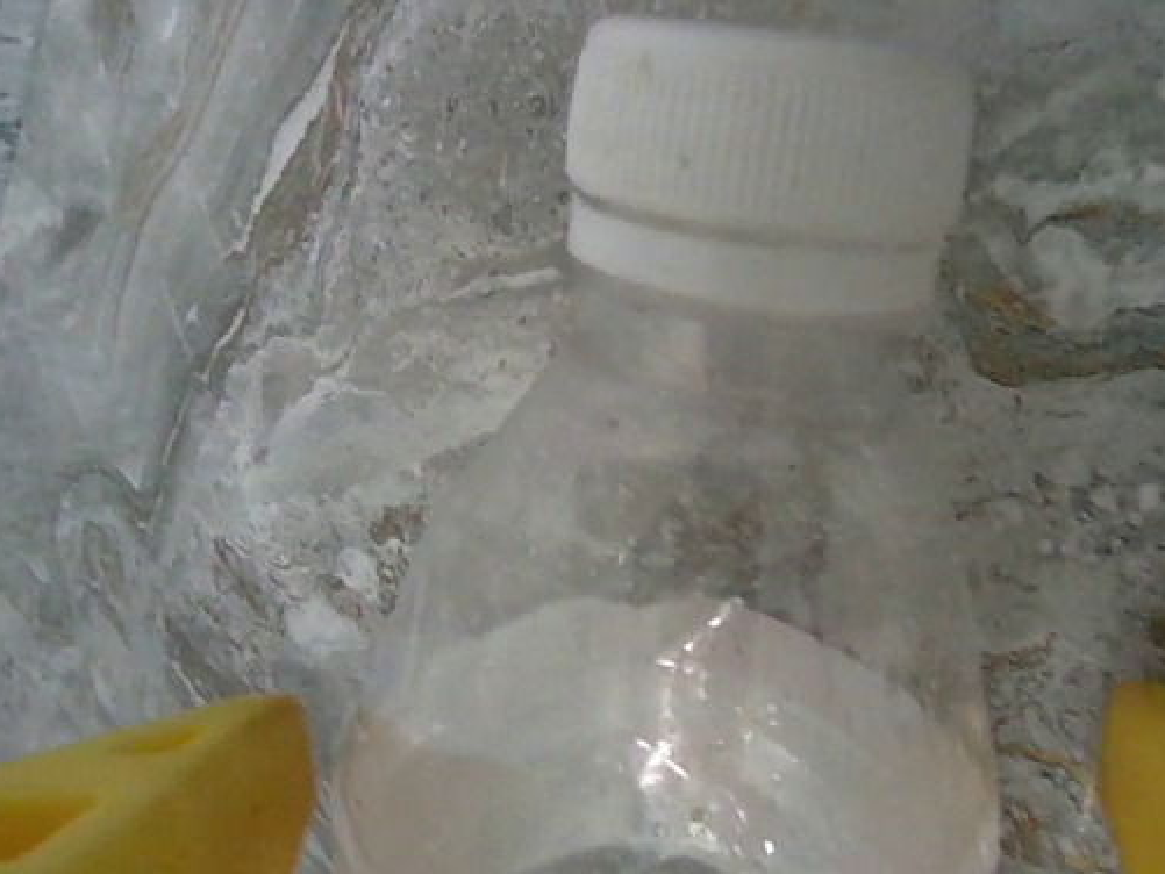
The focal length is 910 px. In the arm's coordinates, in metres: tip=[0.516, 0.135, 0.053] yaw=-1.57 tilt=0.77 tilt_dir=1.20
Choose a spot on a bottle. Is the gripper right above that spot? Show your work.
Bottle: at (763, 191)
Where the gripper would land: (706, 735)
Gap right in the picture: about 0.015 m
Gap up in the picture: about 0.054 m
Picture right, in the arm's axes = (cos(yaw), sin(yaw)) = (cos(-1.57), sin(-1.57)) = (0.001, -1.000)
Picture up, in the arm's axes = (-sin(yaw), cos(yaw)) = (1.000, 0.001)
Move = gap right * picture right + gap up * picture up = 0.015 * (0.001, -1.000) + 0.054 * (1.000, 0.001) = (0.054, -0.015) m
Target = tip + move = (0.516, 0.135) + (0.054, -0.015) = (0.570, 0.120) m
Length of the move = sqrt(0.054^2 + (-0.015)^2) = 0.056 m
Lined up (within 0.02 m)? 0.056 >= 0.02, so no
